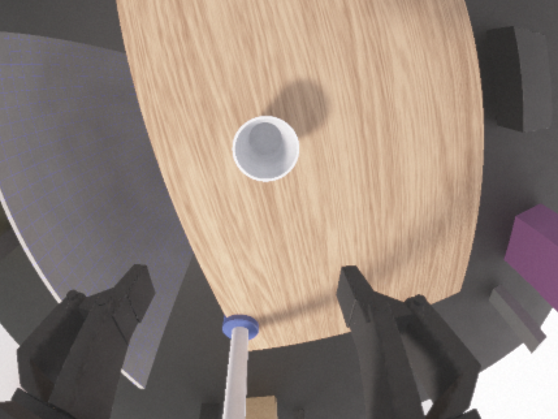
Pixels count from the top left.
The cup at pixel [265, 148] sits 40.0 cm from the camera.
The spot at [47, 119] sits 39.9 cm from the camera.
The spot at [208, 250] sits 48.1 cm from the camera.
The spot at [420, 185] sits 44.8 cm from the camera.
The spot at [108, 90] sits 67.4 cm from the camera.
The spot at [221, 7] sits 29.8 cm from the camera.
